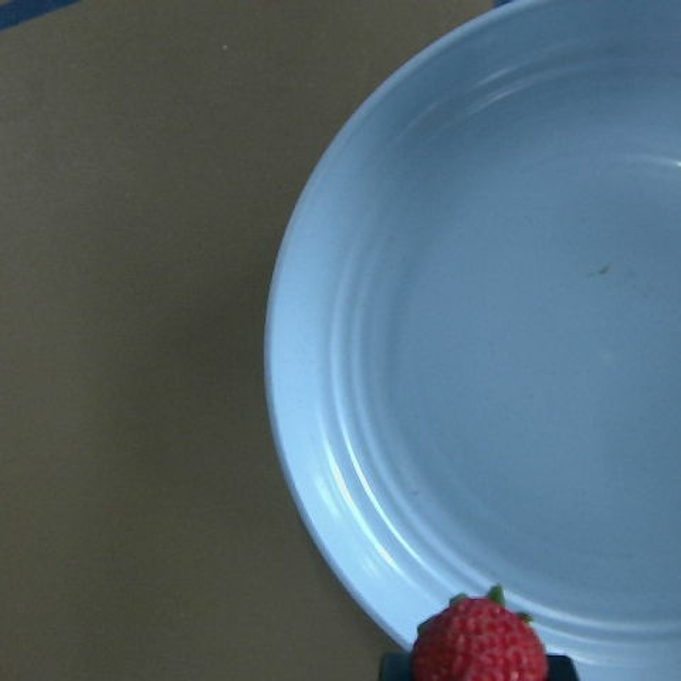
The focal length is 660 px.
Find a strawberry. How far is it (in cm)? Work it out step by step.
Location: (474, 641)
Edge pixels: (419, 633), (535, 633)
Apparent size = 535 - 419 = 116 px
Physical size ~ 2.2 cm
Depth = focal length * physical size / apparent size = 660 * 2.2 / 116 = 12.5 cm
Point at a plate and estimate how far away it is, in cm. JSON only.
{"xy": [569, 332], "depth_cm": 19.8}
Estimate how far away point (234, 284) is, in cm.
22.9
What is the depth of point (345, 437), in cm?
20.7
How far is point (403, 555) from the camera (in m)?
0.20
